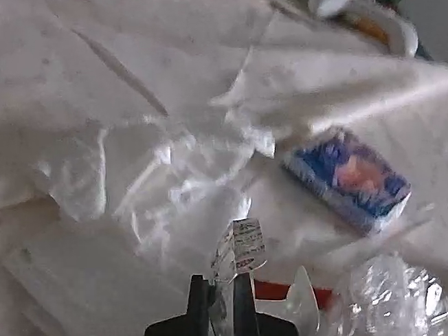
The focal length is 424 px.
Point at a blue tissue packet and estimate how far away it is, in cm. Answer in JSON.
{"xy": [346, 177], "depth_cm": 24.9}
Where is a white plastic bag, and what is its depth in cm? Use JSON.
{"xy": [148, 174], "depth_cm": 17.9}
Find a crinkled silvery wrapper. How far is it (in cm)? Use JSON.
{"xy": [243, 253], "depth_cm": 13.5}
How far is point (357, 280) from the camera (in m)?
0.157
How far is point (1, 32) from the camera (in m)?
0.293
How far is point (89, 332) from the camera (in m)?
0.149
